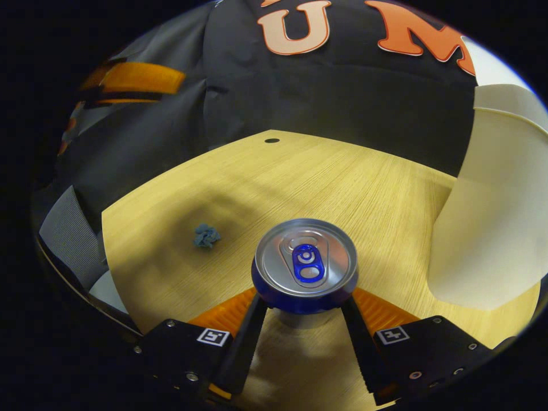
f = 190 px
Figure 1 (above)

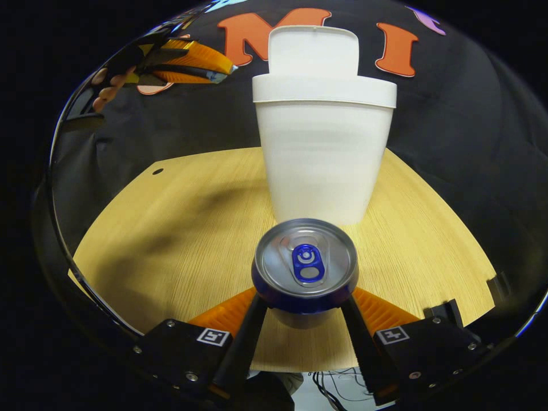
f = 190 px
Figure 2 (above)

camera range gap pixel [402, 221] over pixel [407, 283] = 141 mm
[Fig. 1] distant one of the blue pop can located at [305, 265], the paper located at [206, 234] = the paper
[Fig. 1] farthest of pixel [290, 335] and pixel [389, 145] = pixel [389, 145]
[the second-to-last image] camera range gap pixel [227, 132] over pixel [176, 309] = 458 mm
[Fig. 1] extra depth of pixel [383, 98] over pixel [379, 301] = 252 mm
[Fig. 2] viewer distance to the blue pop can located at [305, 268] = 84 mm
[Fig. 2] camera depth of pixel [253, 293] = 124 mm
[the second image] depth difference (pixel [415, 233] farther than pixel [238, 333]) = 268 mm
